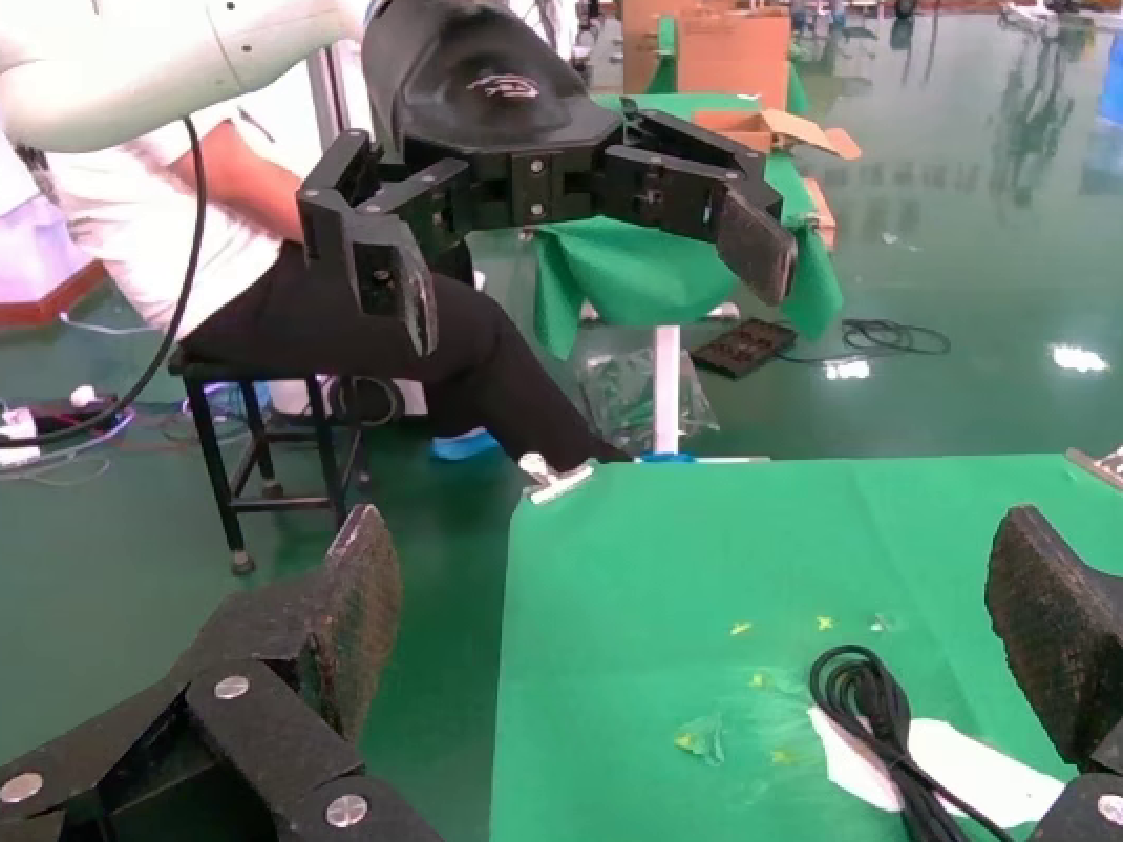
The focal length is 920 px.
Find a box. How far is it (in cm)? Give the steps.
Location: (731, 43)
Edge pixels: (679, 58), (788, 58)
Apparent size = 788 - 679 = 109 px
Real size ~ 31.5 cm
Distance from the camera = focal length * real size / apparent size = 920 * 31.5 / 109 = 265.9 cm
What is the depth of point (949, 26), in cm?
546.9
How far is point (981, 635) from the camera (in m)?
0.712
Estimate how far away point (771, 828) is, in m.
0.575
